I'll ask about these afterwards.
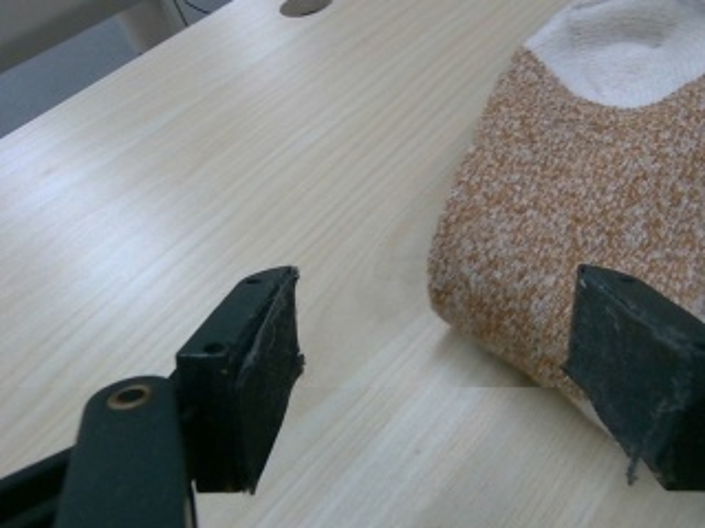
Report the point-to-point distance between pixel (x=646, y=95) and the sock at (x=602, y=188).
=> 5.2 centimeters
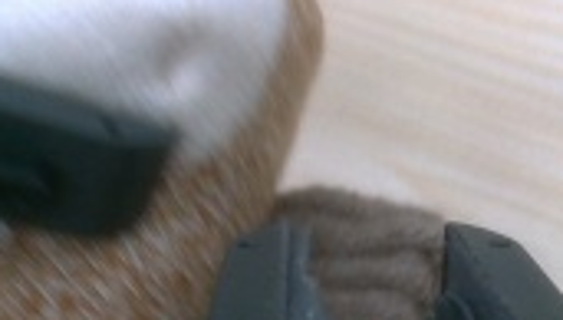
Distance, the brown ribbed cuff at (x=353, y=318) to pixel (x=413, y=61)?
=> 9.5 centimeters
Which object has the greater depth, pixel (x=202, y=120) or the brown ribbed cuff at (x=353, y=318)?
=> the brown ribbed cuff at (x=353, y=318)
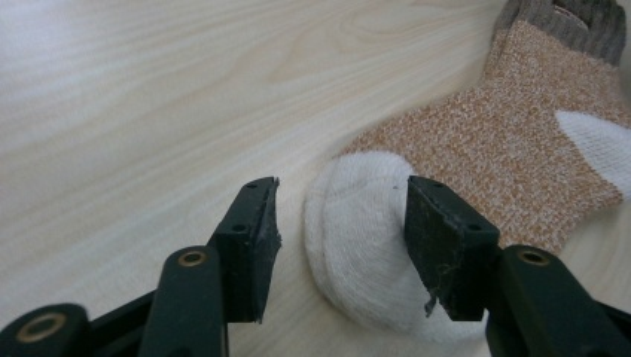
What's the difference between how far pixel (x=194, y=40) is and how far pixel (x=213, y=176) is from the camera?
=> 3.7 centimeters
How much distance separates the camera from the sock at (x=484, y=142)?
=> 18.9 centimeters
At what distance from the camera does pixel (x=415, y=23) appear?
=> 25.3 centimeters
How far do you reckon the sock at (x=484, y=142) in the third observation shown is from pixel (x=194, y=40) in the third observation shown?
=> 17.5 centimeters
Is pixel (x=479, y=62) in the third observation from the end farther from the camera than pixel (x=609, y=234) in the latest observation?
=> yes
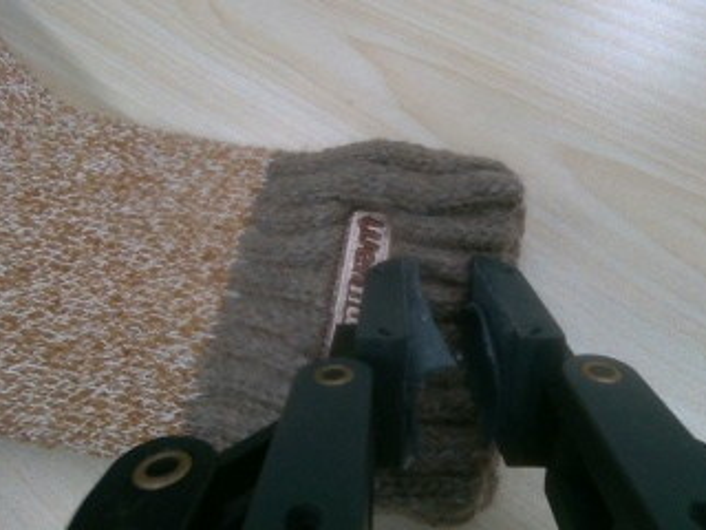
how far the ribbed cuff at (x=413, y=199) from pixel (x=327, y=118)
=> 6.3 centimeters
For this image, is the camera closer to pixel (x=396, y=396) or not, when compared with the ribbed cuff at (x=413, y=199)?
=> yes
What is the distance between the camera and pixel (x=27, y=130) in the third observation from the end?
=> 8.7 centimeters
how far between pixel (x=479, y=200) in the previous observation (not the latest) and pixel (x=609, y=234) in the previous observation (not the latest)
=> 9.8 centimeters
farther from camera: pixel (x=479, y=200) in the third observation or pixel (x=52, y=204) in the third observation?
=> pixel (x=479, y=200) in the third observation
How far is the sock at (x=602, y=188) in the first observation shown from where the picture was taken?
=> 16.2 centimeters
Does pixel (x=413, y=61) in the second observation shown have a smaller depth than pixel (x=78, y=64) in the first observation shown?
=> yes
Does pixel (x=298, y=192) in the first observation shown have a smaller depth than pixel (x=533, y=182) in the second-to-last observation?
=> no
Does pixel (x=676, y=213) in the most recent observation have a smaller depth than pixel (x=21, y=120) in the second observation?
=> no
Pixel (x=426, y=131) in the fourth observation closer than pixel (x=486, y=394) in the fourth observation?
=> no
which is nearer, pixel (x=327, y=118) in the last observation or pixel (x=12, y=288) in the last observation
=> pixel (x=12, y=288) in the last observation
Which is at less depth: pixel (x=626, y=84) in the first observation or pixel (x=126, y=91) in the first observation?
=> pixel (x=626, y=84) in the first observation
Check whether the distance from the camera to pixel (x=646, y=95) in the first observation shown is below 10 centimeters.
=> no
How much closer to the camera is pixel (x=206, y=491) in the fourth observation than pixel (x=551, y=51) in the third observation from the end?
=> 16.1 centimeters
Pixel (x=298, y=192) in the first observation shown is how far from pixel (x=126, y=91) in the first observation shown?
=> 21.0 centimeters
